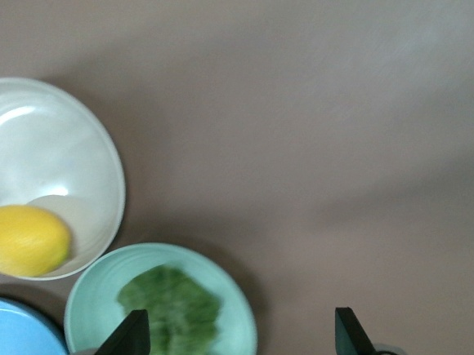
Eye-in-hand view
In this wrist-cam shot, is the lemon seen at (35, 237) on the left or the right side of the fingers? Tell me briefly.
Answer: To grasp the lemon seen at (35, 237), the jaws have to slide left.
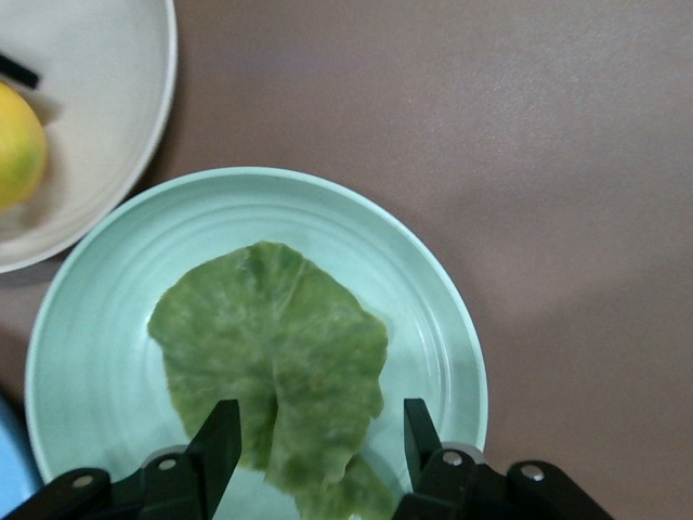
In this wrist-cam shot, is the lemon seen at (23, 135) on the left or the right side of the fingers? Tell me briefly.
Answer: To grasp the lemon seen at (23, 135), the jaws have to slide left.
